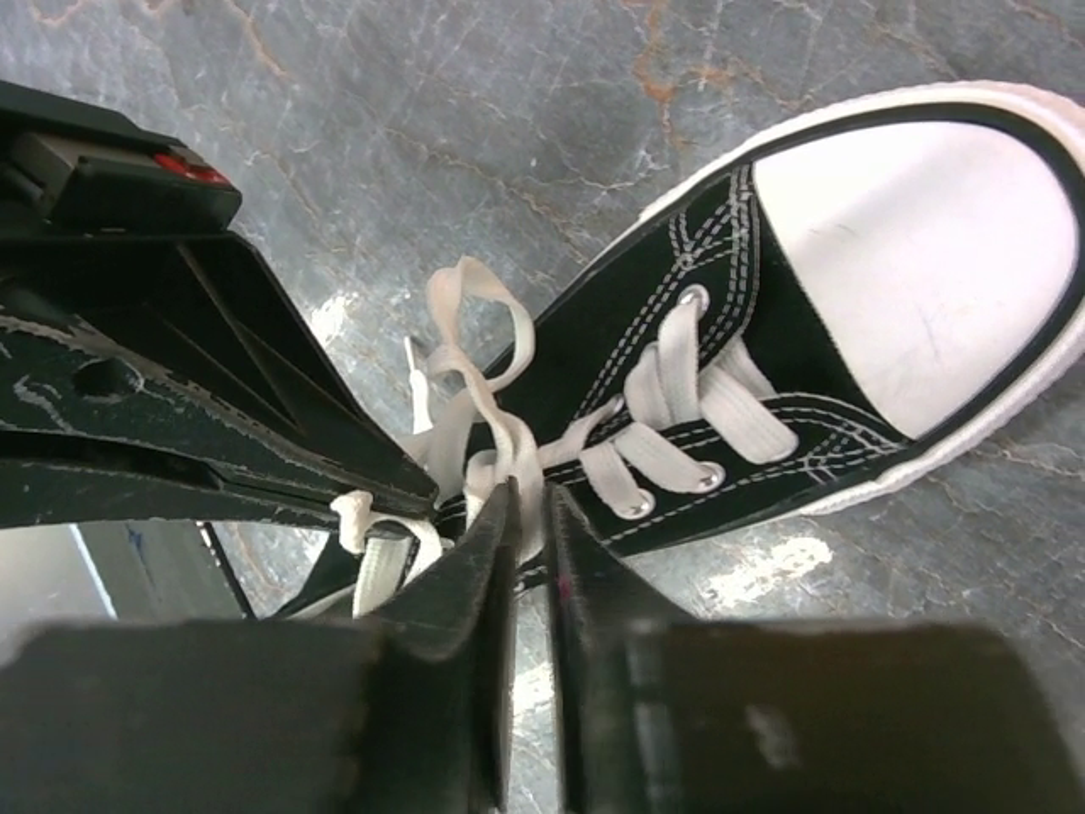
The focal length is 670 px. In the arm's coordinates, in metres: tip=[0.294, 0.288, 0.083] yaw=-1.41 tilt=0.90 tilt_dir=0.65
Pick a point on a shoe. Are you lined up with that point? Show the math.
Shoe: pixel (831, 312)
Spot straight below the gripper: (539, 497)
Gap right in the picture: about 0.059 m
Gap up in the picture: about 0.041 m
Picture right, in the arm's axes = (cos(yaw), sin(yaw)) = (cos(-1.41), sin(-1.41)) = (0.160, -0.987)
Picture up, in the arm's axes = (-sin(yaw), cos(yaw)) = (0.987, 0.160)
Move = gap right * picture right + gap up * picture up = 0.059 * (0.160, -0.987) + 0.041 * (0.987, 0.160) = (0.050, -0.052) m
Goal = tip + move = (0.294, 0.288) + (0.050, -0.052) = (0.344, 0.236) m
Distance to move = sqrt(0.050^2 + (-0.052)^2) = 0.072 m
Lined up (within 0.02 m)? 0.072 >= 0.02, so no
